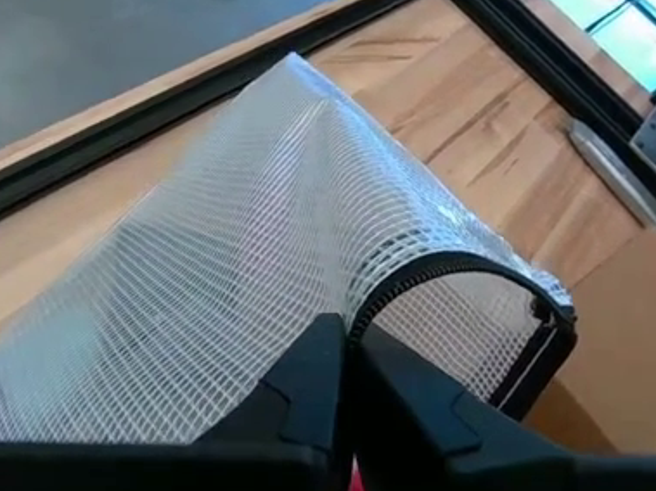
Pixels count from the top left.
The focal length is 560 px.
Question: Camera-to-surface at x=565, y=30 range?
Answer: 732 mm.

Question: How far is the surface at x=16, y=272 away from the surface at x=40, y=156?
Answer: 76 mm.

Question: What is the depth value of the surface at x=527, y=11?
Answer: 692 mm.

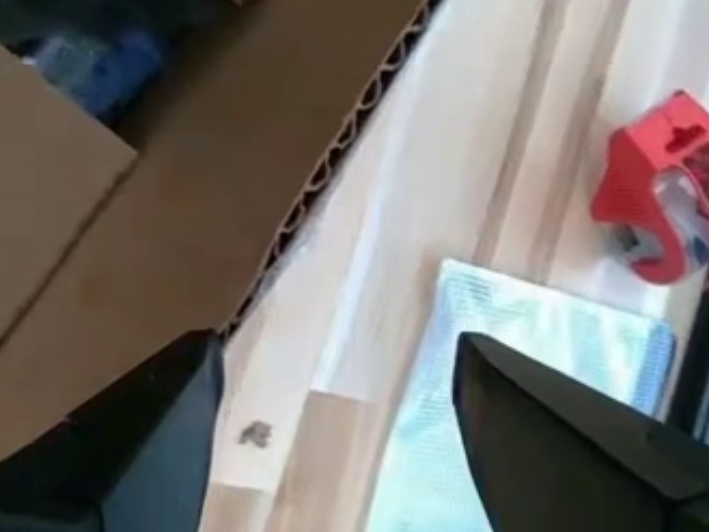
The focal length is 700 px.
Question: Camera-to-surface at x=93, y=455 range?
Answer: 65 mm.

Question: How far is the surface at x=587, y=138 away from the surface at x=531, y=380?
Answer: 356 mm.

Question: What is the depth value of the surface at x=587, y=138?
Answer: 417 mm.

